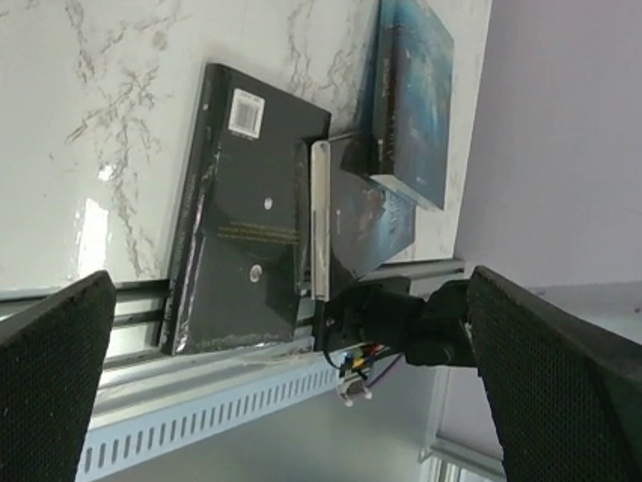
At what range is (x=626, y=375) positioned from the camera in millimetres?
84

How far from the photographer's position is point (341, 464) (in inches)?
28.16

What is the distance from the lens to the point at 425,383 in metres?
0.886

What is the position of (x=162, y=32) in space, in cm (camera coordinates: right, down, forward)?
(-10.9, -14.3, 39.1)

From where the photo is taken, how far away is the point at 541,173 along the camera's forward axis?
86.2 cm

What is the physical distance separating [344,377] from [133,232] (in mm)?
357

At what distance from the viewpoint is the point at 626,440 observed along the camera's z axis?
8.0 centimetres

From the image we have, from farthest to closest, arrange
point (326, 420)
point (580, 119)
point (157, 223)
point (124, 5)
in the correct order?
point (580, 119), point (326, 420), point (157, 223), point (124, 5)

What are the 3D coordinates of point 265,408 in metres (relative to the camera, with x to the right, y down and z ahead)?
(-0.053, 0.159, 0.568)

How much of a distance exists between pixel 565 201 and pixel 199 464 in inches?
24.24

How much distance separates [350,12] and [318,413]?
0.419m

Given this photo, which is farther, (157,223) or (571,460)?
(157,223)

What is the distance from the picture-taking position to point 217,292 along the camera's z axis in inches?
17.98

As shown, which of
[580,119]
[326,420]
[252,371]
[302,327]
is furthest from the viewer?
[580,119]

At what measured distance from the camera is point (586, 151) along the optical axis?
2.719ft

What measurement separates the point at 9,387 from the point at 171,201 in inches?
13.49

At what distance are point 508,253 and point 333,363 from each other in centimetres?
37.9

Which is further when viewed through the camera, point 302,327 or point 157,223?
point 302,327

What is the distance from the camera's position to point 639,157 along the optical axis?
0.795 m

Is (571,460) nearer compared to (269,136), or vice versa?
(571,460)

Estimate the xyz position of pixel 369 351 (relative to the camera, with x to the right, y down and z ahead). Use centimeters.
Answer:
(5.7, 13.0, 71.2)

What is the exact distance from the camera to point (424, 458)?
3.083 ft

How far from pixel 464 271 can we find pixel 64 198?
0.701m
